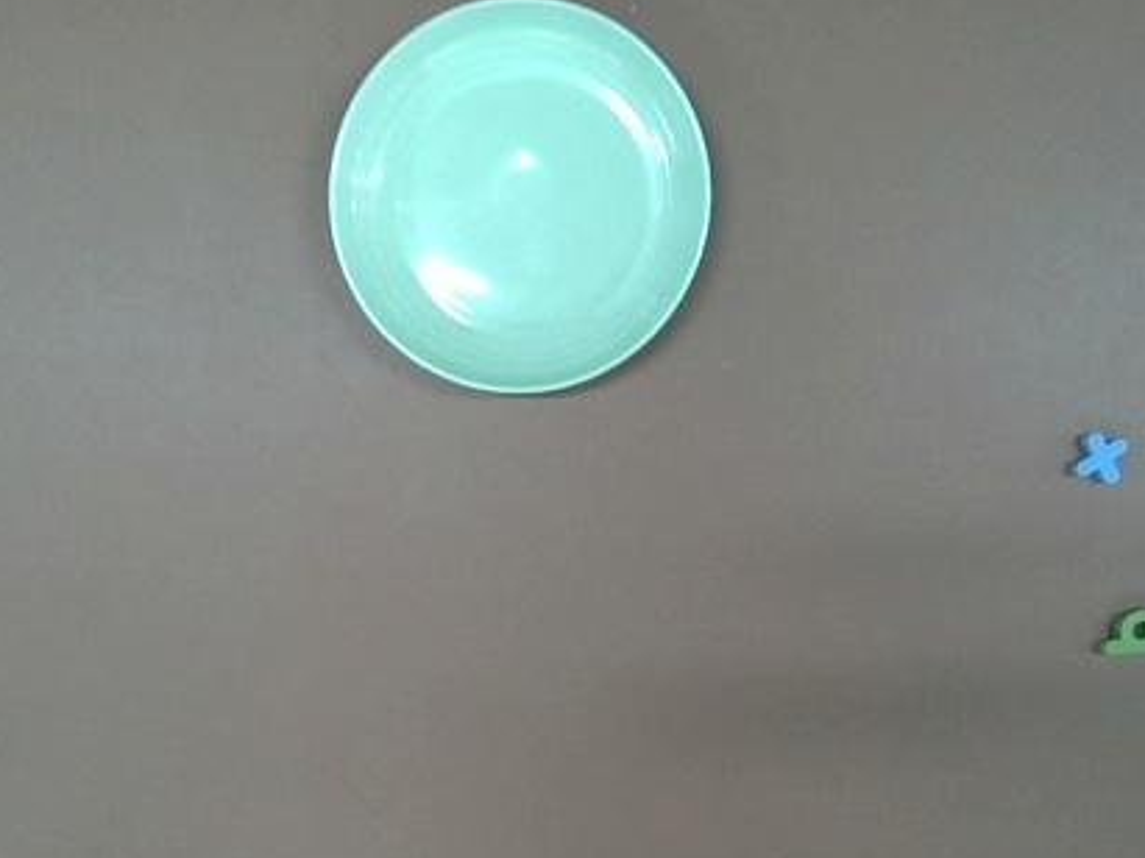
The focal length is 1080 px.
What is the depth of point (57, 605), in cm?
63.0
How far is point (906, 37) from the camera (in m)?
0.565
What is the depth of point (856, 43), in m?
0.566
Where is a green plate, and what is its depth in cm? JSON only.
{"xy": [522, 193], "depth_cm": 58.1}
